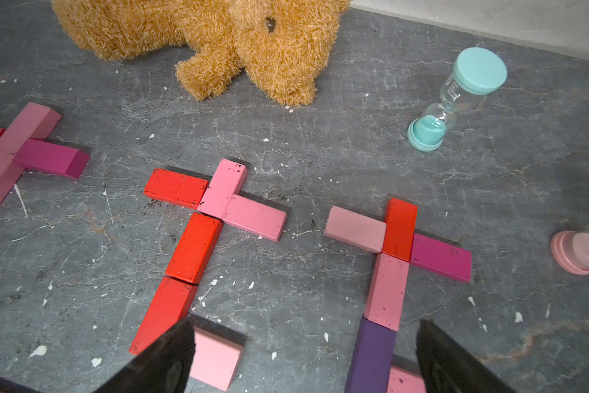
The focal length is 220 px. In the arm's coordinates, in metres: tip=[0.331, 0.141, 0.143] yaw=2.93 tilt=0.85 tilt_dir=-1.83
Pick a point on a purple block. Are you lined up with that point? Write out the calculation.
Purple block: at (373, 358)
Going straight down, the gripper lands at: (302, 312)
Error right in the picture ≈ 0.061 m
Error up in the picture ≈ -0.033 m
Picture right, in the arm's axes = (cos(yaw), sin(yaw)) = (cos(2.93), sin(2.93)) = (-0.978, 0.210)
Picture up, in the arm's axes = (-sin(yaw), cos(yaw)) = (-0.210, -0.978)
Move = error right · picture right + error up · picture up = 0.061 · (-0.978, 0.210) + (-0.033) · (-0.210, -0.978) = (-0.053, 0.045) m
New position = tip + move = (0.331, 0.141) + (-0.053, 0.045) = (0.278, 0.186) m
Length of the move = √((-0.053)² + 0.045²) = 0.070 m
Lined up (within 0.02 m)? 0.070 ≥ 0.02, so no
